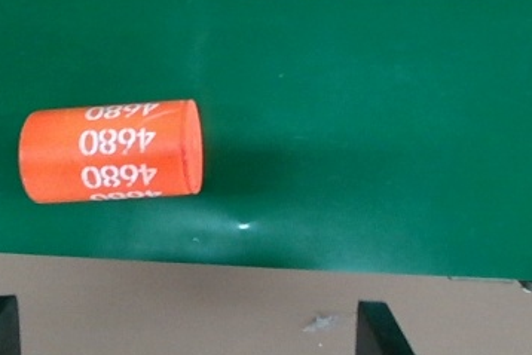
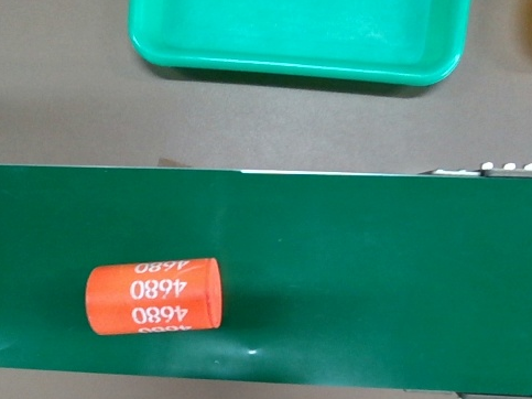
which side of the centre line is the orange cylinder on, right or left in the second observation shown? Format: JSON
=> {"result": "left"}
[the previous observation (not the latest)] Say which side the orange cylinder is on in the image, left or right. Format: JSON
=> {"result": "left"}
